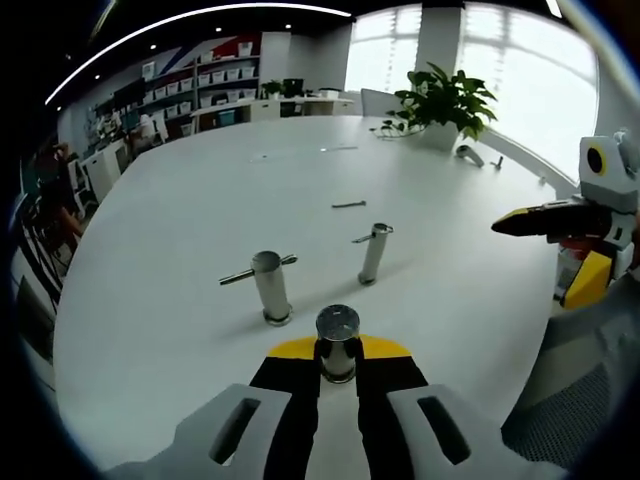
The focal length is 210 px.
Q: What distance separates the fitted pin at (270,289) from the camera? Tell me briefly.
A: I'd estimate 13.3 cm.
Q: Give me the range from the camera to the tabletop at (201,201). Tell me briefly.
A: Roughly 29.2 cm.
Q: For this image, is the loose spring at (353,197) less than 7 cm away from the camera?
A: I can't answer that: there isn't a loose spring in the photo.
